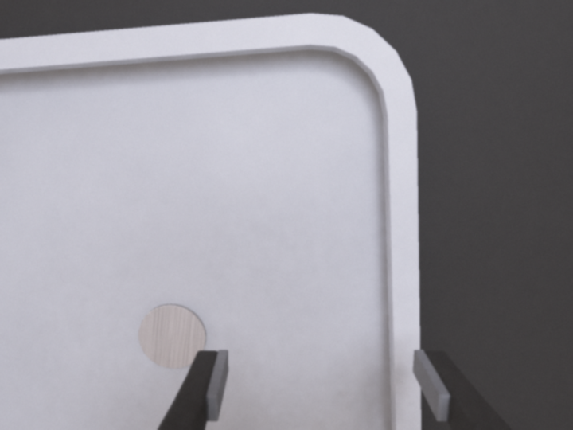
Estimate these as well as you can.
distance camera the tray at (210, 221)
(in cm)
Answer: 14.5
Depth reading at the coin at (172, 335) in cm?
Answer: 15.1
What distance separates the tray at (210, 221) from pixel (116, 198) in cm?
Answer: 3.1
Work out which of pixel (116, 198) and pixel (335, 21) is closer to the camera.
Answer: pixel (335, 21)
